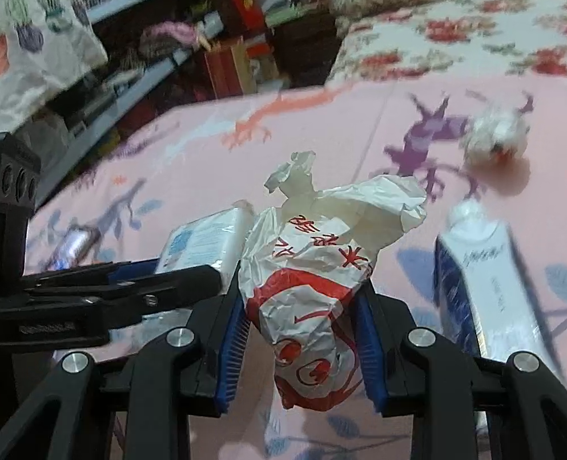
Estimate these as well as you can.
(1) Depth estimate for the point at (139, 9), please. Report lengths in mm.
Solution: 1337
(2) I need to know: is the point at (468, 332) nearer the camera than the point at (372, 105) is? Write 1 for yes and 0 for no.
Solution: 1
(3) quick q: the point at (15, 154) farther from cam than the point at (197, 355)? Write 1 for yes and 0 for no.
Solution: 1
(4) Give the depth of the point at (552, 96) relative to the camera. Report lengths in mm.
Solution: 318
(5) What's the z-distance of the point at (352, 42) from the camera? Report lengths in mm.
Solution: 930
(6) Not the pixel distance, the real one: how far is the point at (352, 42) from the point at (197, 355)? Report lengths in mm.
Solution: 1060
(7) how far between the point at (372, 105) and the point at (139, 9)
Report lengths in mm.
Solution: 1494
